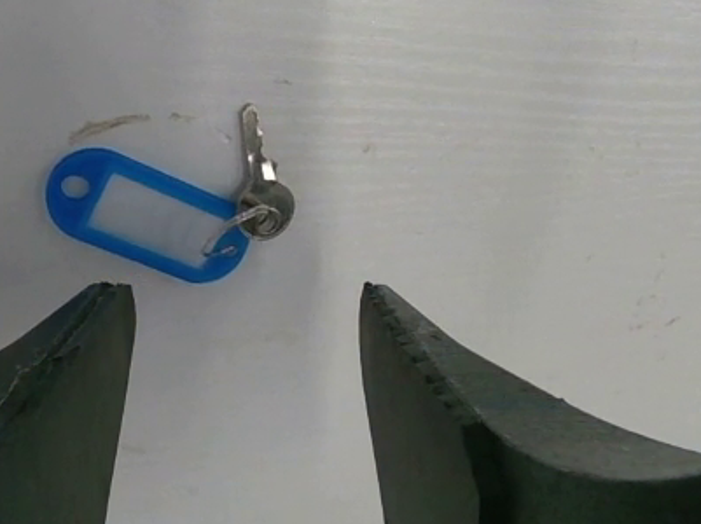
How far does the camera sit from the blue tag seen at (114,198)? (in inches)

Approx. 6.8in.

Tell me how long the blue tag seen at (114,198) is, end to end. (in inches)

Approx. 1.9in.

